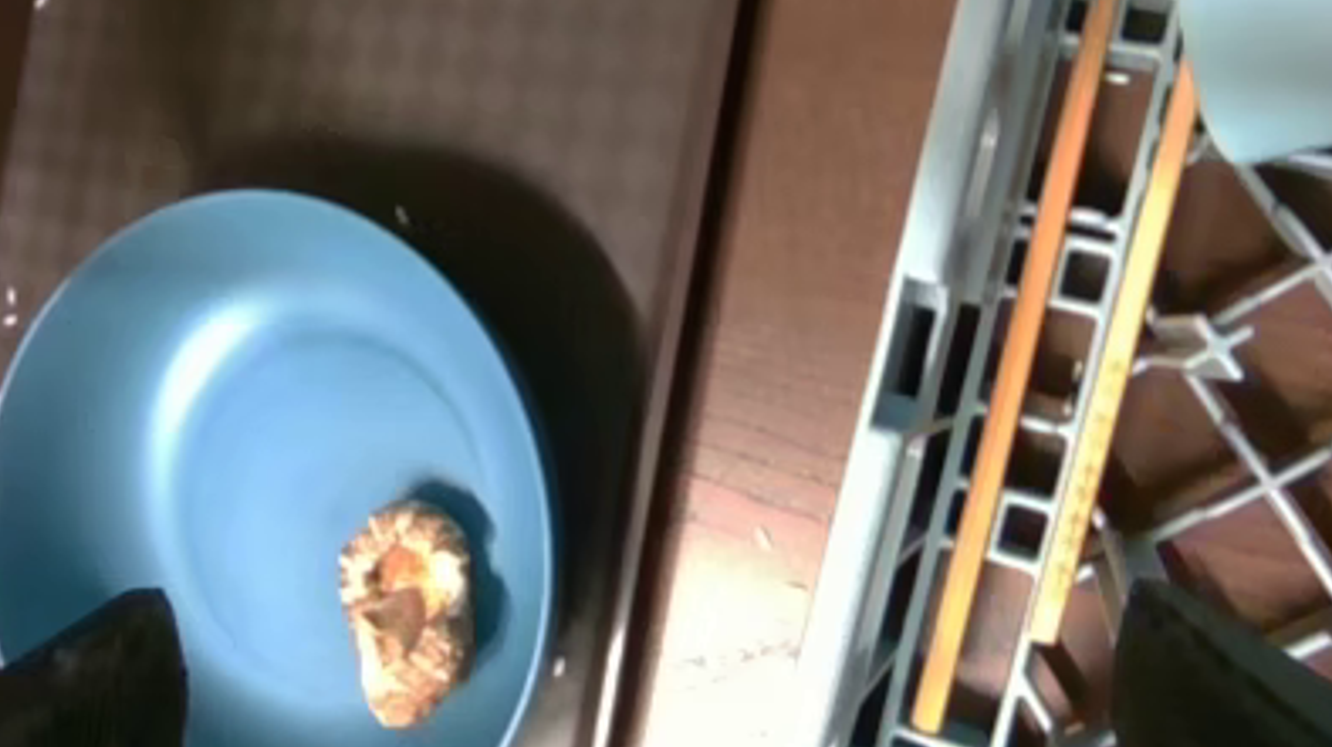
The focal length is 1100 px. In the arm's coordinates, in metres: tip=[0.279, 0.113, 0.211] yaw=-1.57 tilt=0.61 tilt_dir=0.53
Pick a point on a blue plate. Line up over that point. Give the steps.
Blue plate: at (255, 387)
Going straight down, the gripper lands at: (869, 518)
Error right in the picture ~ -0.218 m
Error up in the picture ~ 0.021 m
Picture right, in the arm's axes = (cos(yaw), sin(yaw)) = (cos(-1.57), sin(-1.57)) = (0.001, -1.000)
Picture up, in the arm's axes = (-sin(yaw), cos(yaw)) = (1.000, 0.001)
Move = error right * picture right + error up * picture up = -0.218 * (0.001, -1.000) + 0.021 * (1.000, 0.001) = (0.021, 0.218) m
New position = tip + move = (0.279, 0.113) + (0.021, 0.218) = (0.300, 0.331) m
Distance to move = sqrt(0.021**2 + 0.218**2) = 0.219 m
Lined up before the move (within 0.02 m)? 0.219 >= 0.02, so no
